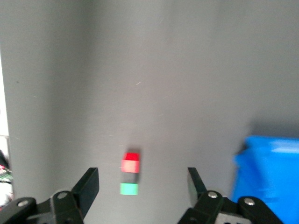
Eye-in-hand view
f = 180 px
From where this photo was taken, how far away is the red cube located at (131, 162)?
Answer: 0.439 meters
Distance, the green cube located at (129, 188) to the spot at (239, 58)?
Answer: 0.420 meters
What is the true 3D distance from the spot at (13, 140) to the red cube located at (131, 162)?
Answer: 0.302 meters
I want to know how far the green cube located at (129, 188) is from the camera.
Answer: 0.479 meters
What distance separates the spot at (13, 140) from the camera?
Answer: 0.448 meters
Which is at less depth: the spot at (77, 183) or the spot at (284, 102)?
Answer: The spot at (77, 183)
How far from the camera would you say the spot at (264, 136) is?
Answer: 0.460 meters
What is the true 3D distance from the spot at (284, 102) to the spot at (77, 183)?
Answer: 0.491 meters
